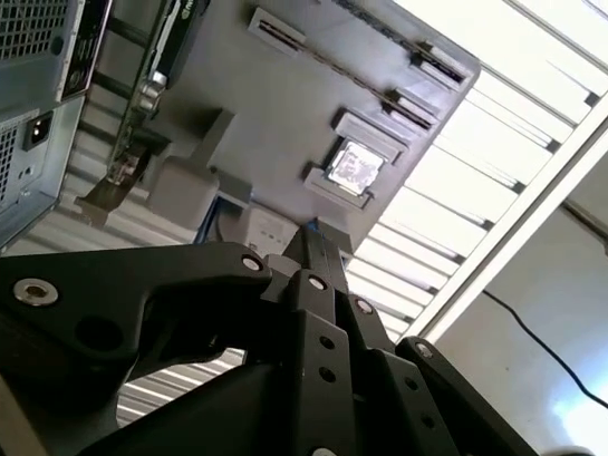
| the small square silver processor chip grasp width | 0.036 m |
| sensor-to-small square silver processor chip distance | 0.337 m |
